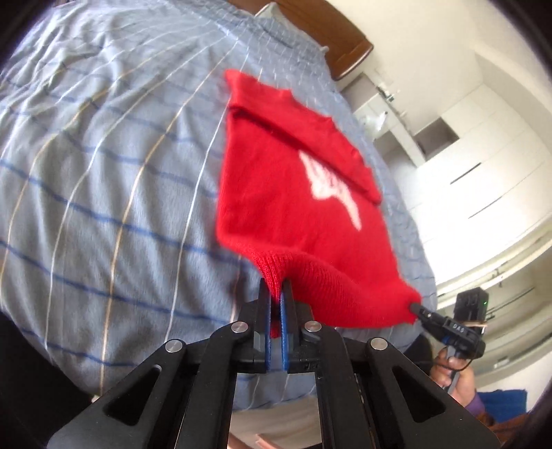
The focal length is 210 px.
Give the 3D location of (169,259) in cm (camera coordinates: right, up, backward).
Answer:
(-7.4, -2.2, -13.8)

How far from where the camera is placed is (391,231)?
1.473 ft

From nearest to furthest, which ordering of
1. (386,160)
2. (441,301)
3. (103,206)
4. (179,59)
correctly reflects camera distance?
1. (103,206)
2. (179,59)
3. (441,301)
4. (386,160)

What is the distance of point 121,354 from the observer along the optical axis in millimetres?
104

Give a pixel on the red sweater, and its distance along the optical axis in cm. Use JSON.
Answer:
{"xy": [293, 193], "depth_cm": 23.4}

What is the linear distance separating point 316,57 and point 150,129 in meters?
1.529

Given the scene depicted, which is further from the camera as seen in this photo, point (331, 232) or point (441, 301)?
point (441, 301)

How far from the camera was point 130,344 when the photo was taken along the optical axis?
4.38 inches

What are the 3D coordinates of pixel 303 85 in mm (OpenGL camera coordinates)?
(99, 477, -584)

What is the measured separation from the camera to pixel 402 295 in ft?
0.860

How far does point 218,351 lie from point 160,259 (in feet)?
0.306

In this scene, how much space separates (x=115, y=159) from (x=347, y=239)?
26.4cm

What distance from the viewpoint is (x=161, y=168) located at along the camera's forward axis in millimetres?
152

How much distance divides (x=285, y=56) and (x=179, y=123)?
3.236ft

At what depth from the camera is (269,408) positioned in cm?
19.3

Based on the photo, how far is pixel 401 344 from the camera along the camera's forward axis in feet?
1.100

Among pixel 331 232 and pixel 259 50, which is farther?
pixel 259 50

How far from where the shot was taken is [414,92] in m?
1.619
